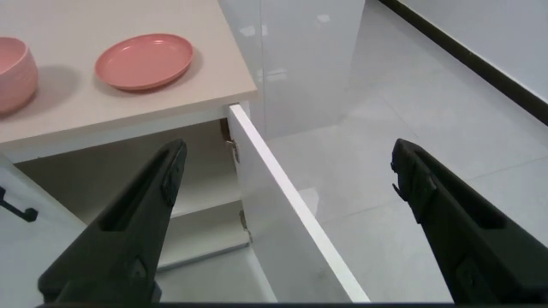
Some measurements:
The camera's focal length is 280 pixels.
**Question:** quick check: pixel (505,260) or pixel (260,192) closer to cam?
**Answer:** Pixel (505,260), it seems.

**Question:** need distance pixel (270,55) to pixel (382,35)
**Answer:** About 1.236 meters.

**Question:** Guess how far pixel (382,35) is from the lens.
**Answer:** Depth: 1.931 meters.

